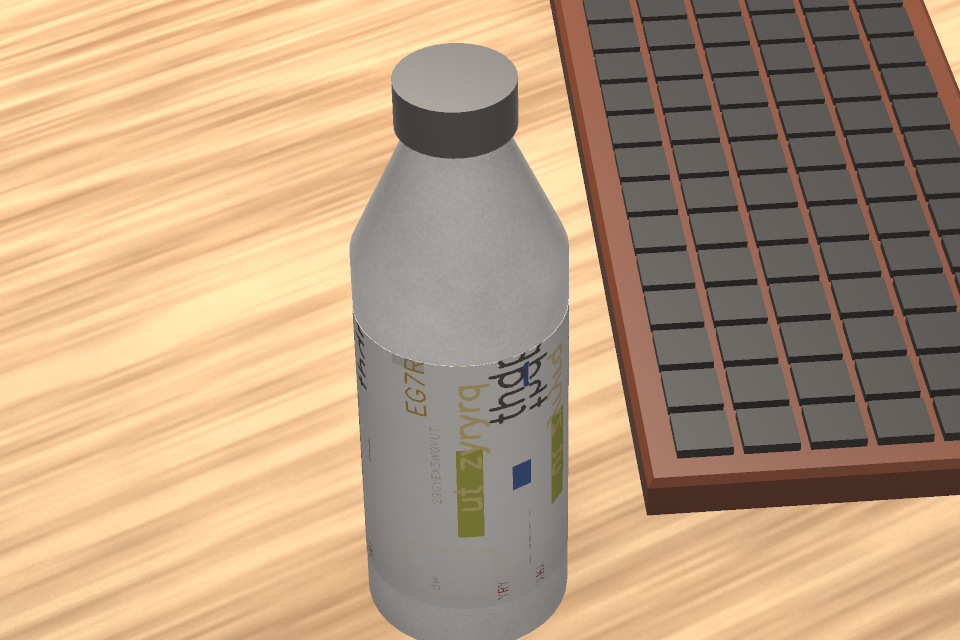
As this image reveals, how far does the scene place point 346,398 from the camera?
78.2cm

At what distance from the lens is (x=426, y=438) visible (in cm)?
65.6

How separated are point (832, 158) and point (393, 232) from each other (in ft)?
0.838

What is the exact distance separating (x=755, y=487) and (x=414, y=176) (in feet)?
0.539

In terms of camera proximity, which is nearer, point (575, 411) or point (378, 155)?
point (575, 411)

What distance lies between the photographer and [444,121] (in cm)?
61.0

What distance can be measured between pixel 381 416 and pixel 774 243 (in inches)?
7.75

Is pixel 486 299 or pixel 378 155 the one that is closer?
pixel 486 299

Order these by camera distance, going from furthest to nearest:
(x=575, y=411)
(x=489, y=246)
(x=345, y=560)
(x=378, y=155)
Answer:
(x=378, y=155)
(x=575, y=411)
(x=345, y=560)
(x=489, y=246)

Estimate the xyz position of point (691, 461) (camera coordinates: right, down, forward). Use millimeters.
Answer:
(59, 40, 736)

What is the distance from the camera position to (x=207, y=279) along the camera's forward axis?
2.720ft

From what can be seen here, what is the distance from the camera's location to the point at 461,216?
62.3 centimetres

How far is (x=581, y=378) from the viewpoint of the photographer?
78.8 cm

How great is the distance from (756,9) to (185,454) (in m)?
0.281

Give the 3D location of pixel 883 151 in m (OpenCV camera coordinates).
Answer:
(0.130, -0.054, 0.848)

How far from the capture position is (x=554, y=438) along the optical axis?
26.42 inches

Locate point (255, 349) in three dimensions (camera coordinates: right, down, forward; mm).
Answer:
(-68, 9, 801)

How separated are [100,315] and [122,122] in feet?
0.351

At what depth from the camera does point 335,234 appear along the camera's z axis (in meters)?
0.847

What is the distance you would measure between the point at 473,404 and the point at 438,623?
0.077 m

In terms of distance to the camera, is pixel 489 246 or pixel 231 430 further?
pixel 231 430

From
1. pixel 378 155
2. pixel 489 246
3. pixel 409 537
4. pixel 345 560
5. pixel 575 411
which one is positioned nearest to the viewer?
pixel 489 246

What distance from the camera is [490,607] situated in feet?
2.269
